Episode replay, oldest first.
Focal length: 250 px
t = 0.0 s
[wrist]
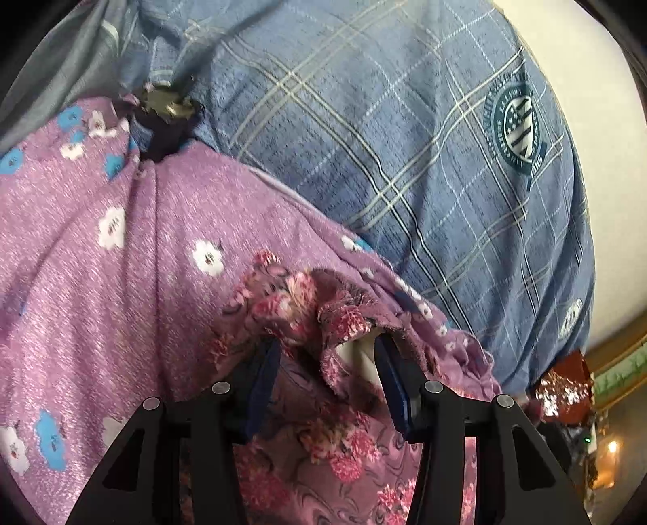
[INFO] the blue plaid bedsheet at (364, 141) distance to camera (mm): 190
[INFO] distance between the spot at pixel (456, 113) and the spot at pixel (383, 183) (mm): 107
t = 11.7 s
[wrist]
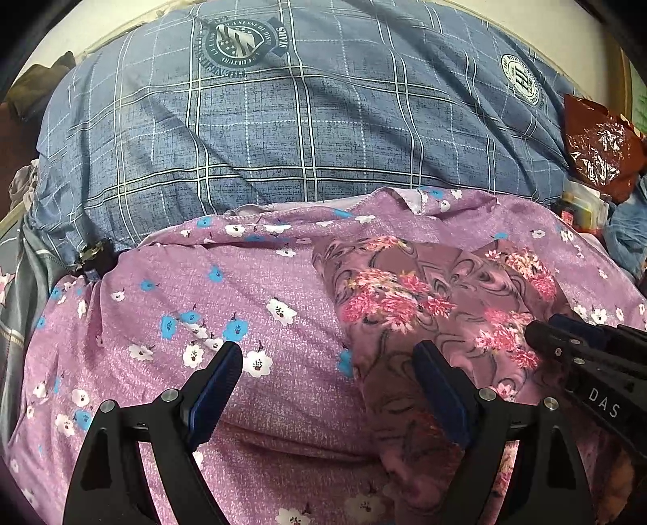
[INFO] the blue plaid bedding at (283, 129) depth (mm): 290
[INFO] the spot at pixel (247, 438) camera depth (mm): 120
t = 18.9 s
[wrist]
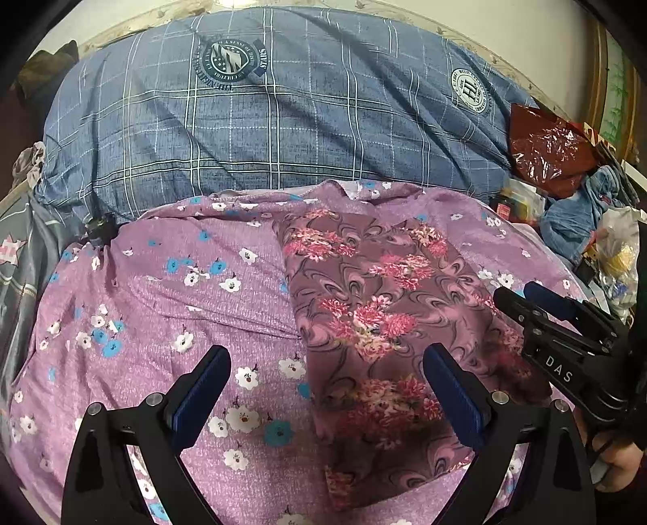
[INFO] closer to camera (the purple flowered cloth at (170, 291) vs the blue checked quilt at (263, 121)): purple flowered cloth
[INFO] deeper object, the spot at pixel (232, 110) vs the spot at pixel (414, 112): spot at pixel (414, 112)
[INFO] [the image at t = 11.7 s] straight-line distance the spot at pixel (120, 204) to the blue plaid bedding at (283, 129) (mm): 280
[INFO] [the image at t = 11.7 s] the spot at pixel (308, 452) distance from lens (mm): 115
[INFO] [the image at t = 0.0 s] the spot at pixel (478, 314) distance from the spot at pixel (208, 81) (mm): 404
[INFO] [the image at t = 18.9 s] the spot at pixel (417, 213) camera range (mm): 424
